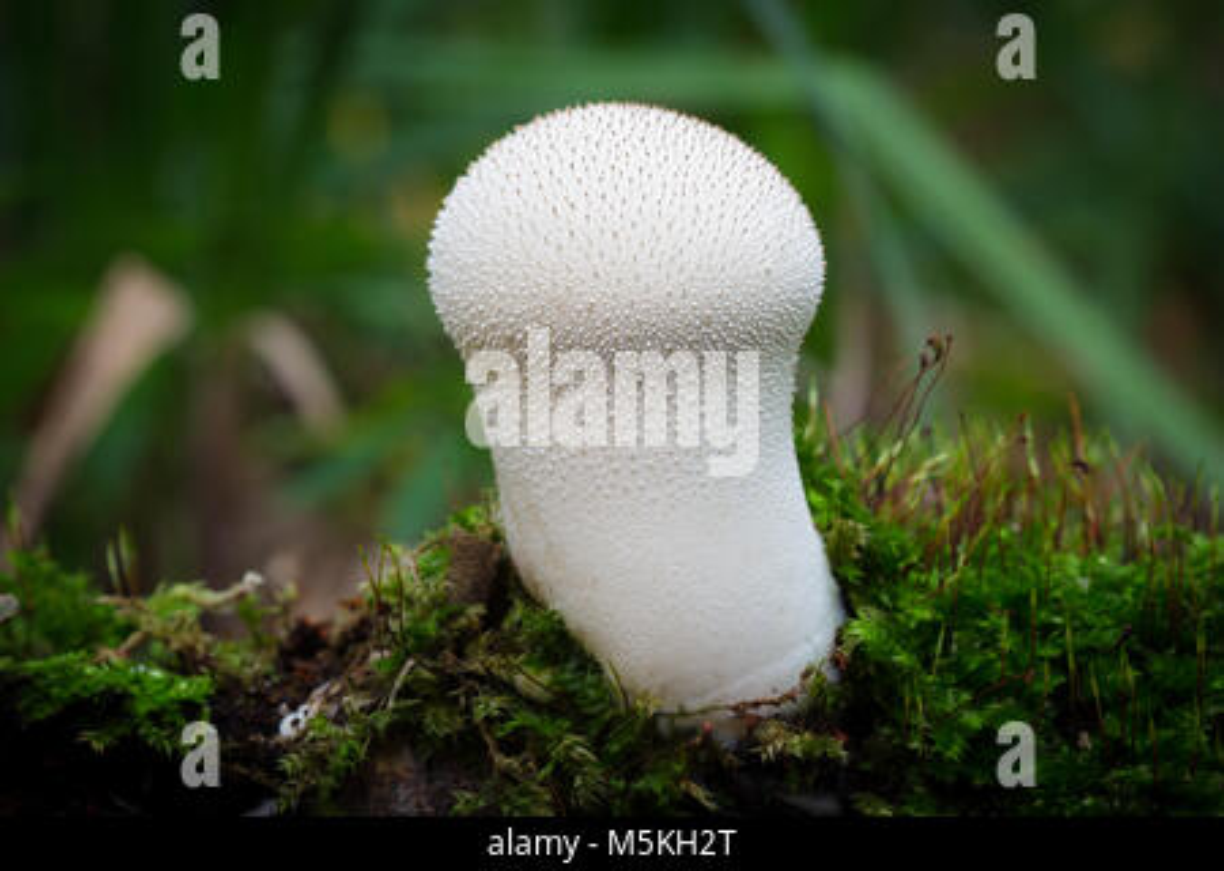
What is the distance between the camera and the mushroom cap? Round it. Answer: 19 centimetres
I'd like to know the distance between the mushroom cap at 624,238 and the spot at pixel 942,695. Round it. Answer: 6 centimetres
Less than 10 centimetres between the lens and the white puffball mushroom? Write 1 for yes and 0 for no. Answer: 0
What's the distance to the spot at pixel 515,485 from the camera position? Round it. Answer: 20 centimetres
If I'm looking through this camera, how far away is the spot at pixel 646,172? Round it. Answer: 19 centimetres
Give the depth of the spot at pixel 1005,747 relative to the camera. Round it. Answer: 20 centimetres
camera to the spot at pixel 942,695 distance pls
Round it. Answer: 20 centimetres
